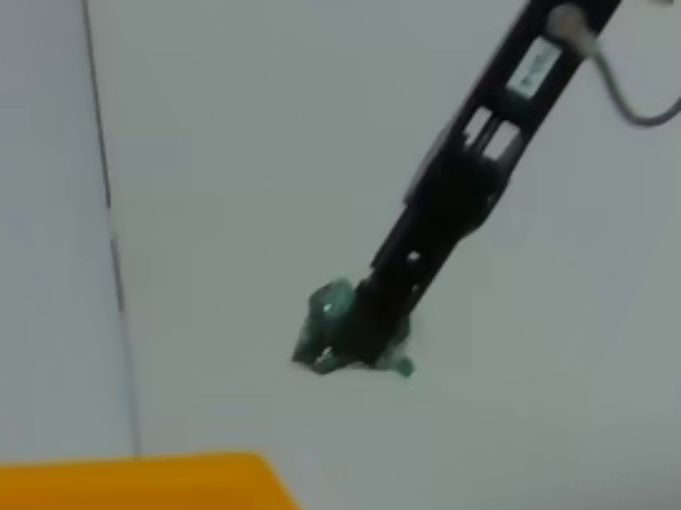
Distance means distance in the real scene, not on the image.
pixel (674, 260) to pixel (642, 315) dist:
34 mm
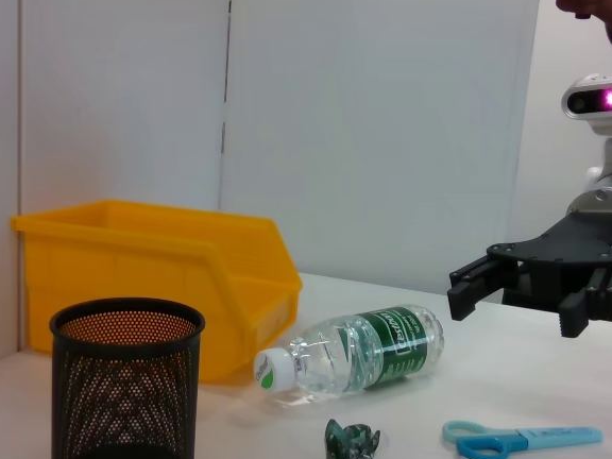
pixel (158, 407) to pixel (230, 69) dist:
649 mm
